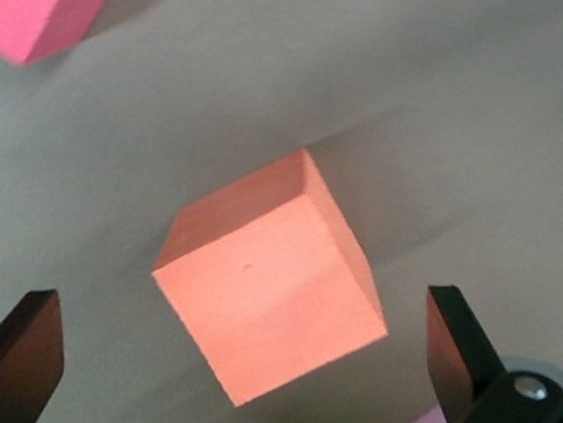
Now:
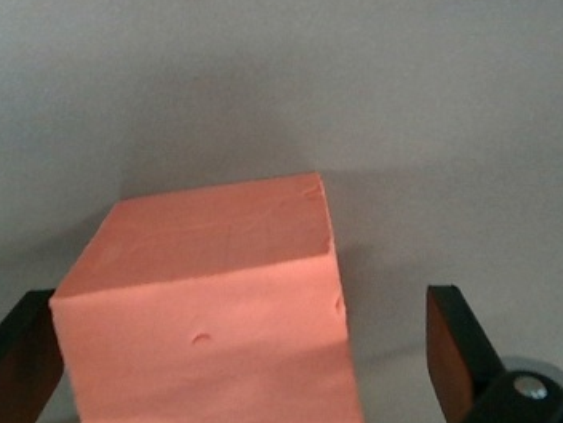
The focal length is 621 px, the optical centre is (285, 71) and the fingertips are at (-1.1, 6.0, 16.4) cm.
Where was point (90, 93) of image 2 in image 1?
[140, 142]
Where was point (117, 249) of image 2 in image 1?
[184, 233]
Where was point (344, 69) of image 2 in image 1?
[300, 73]
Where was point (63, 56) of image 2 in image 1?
[115, 123]
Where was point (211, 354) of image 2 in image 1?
[256, 274]
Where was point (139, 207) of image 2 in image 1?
[194, 207]
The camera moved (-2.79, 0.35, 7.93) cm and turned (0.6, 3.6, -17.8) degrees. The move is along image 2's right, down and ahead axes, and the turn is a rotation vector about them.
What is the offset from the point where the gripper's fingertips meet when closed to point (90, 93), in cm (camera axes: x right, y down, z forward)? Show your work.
In image 1: (140, 142)
Lens distortion: small
Without the rotation = (140, 142) rotated by (-0.6, -3.6, 17.8) degrees = (82, 95)
Disparity in x = 82 - 90 = -8 px, too small to triangulate
Estimated depth ≈ 18.3 cm
Right of the camera = (x - centre x) * depth / focal length = (90 - 285) * 18.3 / 621 = -5.7 cm
Down from the camera = (y - centre y) * depth / focal length = (93 - 71) * 18.3 / 621 = 0.6 cm
Offset = (right, down, depth) - fingertips = (-5.7, 0.6, 18.3) - (-1.1, 6.0, 16.4) = (-4.6, -5.4, 1.9) cm
Would closing now pinch that exact spot? no
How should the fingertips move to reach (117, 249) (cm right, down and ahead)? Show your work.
In image 1: (184, 233)
Lens distortion: small
Without the rotation = (184, 233) rotated by (-0.6, -3.6, 17.8) degrees = (97, 197)
Disparity in y = 197 - 249 = -52 px
Pixels from centre = 197 - 71 = 126 px
Depth = (focal length * move down - pixels from centre * move ahead) / disparity = (621 * 0.35 - 126 * 7.93) / (-52) = (217.35 - 999.18) / (-52) = -781.83 / (-52) = 15.0 cm
Right of the camera = (x - centre x) * depth / focal length = (117 - 285) * 15.0 / 621 = -4.1 cm
Down from the camera = (y - centre y) * depth / focal length = (249 - 71) * 15.0 / 621 = 4.3 cm
Offset = (right, down, depth) - fingertips = (-4.1, 4.3, 15.0) - (-1.1, 6.0, 16.4) = (-3.0, -1.7, -1.4) cm
Would closing now pinch that exact spot? no
